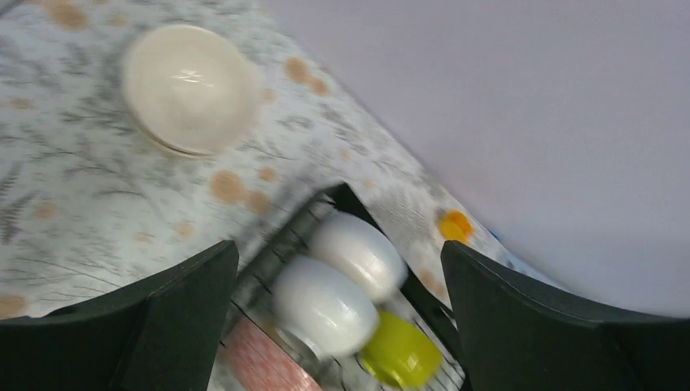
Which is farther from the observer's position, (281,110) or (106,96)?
(281,110)

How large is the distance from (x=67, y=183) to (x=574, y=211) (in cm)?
69.9

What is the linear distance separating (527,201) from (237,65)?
523mm

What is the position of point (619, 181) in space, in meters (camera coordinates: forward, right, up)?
(0.498, 0.393, 0.026)

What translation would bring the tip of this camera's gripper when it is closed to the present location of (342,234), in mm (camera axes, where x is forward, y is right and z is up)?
(224, -3, -18)

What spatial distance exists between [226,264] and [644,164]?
1.807 feet

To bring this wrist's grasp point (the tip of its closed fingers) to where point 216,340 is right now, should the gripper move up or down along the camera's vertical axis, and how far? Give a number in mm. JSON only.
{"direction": "down", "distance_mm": 31}

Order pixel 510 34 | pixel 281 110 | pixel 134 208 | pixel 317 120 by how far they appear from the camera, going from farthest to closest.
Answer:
pixel 317 120, pixel 281 110, pixel 510 34, pixel 134 208

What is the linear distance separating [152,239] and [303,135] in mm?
230

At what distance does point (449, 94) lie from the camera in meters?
0.483

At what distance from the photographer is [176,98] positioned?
1.059ft

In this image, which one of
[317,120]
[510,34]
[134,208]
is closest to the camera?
[134,208]

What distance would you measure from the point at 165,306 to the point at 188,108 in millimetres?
290

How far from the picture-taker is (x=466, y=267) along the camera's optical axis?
0.119 m

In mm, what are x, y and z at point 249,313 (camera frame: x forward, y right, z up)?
(384, -107, -125)

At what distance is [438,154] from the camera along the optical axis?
601 millimetres

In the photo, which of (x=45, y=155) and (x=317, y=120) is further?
(x=317, y=120)

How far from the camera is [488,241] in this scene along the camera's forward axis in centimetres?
72.6

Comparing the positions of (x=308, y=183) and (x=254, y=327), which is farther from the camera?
(x=308, y=183)

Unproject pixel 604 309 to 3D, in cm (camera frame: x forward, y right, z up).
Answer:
(7.4, 5.5, -2.4)

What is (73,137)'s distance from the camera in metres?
0.326

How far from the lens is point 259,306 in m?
0.392

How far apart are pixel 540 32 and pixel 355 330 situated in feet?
1.191

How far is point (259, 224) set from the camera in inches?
16.71

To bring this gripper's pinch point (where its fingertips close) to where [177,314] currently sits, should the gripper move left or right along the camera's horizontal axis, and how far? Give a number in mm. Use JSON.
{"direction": "left", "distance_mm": 43}

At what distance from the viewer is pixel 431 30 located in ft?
1.354

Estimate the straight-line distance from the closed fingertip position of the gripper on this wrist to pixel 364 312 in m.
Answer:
0.214
